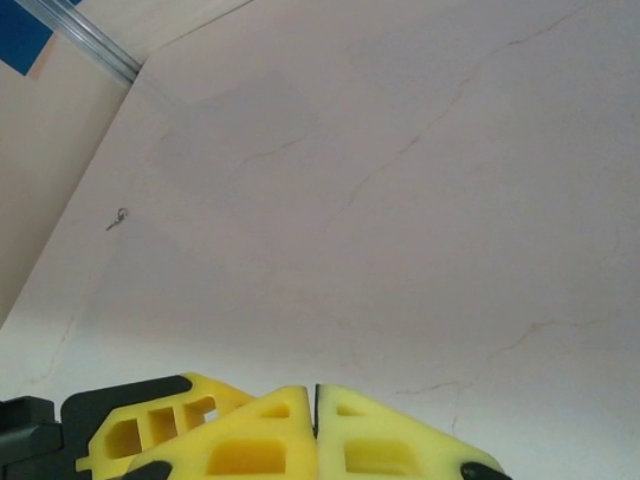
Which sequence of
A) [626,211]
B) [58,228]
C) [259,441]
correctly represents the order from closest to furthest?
[259,441] < [626,211] < [58,228]

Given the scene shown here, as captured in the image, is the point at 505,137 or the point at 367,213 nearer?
the point at 505,137

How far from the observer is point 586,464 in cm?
19.6

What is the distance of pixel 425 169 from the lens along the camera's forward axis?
32.5 cm

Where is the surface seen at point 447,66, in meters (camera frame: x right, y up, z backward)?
(0.099, 0.134, -0.362)

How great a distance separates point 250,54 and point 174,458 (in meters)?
0.579

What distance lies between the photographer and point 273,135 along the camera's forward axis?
0.460m

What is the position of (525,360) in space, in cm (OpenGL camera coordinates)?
(10.1, -5.9, -23.0)

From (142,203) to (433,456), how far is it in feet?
1.807

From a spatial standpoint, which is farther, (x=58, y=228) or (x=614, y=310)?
(x=58, y=228)

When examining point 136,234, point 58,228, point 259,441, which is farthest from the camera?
point 58,228

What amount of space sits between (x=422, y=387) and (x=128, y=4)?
2.457 ft

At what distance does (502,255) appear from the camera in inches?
10.34

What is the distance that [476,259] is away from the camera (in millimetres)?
271

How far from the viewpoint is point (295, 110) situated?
1.501 ft

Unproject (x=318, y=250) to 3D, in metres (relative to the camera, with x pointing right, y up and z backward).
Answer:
(-0.001, -0.008, -0.349)

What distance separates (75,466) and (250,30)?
593mm

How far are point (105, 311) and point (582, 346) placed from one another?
446 millimetres

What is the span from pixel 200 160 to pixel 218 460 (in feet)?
1.594

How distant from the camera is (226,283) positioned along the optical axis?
39.3 cm

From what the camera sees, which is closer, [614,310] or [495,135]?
[614,310]

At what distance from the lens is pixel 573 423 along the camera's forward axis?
8.10 inches

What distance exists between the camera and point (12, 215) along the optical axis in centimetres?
69.7
